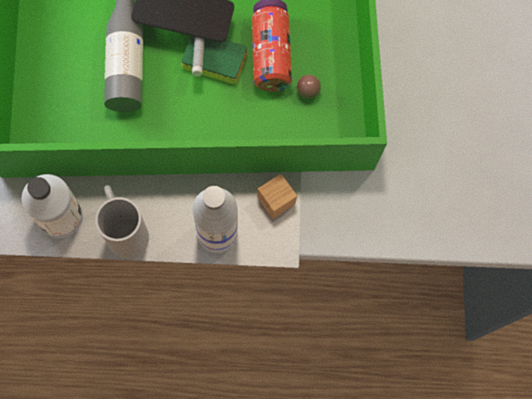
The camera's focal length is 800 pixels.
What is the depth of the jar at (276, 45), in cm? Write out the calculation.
True size ≈ 6.1 cm
Edge pixels: (252, 46), (290, 45)
Apparent size = sqrt((290 - 252)^2 + (46 - 45)^2) = 38 px
Depth = focal length * true size / apparent size = 800 * 6.1 / 38 = 128.4 cm
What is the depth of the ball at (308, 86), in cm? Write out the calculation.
True size ≈ 3.8 cm
Edge pixels: (308, 75), (308, 98)
Apparent size = 98 - 75 = 23 px
Depth = focal length * true size / apparent size = 800 * 3.8 / 23 = 132.2 cm
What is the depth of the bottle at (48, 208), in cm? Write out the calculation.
True size ≈ 6.7 cm
Edge pixels: (34, 221), (70, 191)
Apparent size = sqrt((70 - 34)^2 + (221 - 191)^2) = 47 px
Depth = focal length * true size / apparent size = 800 * 6.7 / 47 = 114.0 cm
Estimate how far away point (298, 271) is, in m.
2.080
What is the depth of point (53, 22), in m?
1.360
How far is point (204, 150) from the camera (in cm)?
118.9
